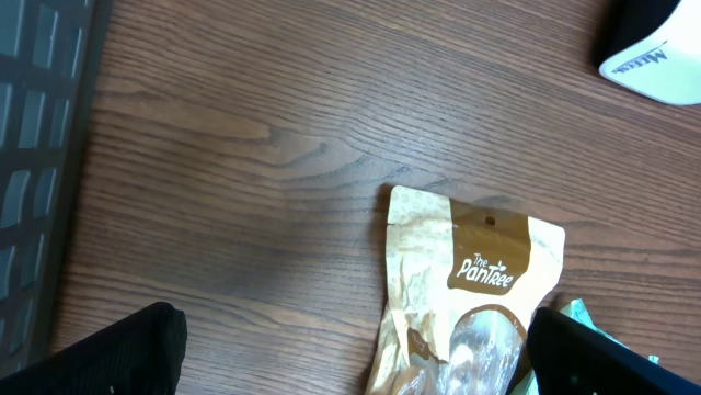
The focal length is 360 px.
Along the hand's own axes, what displacement gets it to the grey basket at (52, 29)?
(1) right by 134 mm, up by 71 mm, forward by 105 mm
(2) left by 134 mm, down by 71 mm, forward by 105 mm
(3) left by 134 mm, up by 71 mm, forward by 105 mm
(4) right by 134 mm, down by 71 mm, forward by 105 mm
3

Find: distance between gripper tips and the tan Pantree pouch at (475, 256).
(1) 23 mm
(2) 163 mm
(3) 84 mm
(4) 44 mm
2

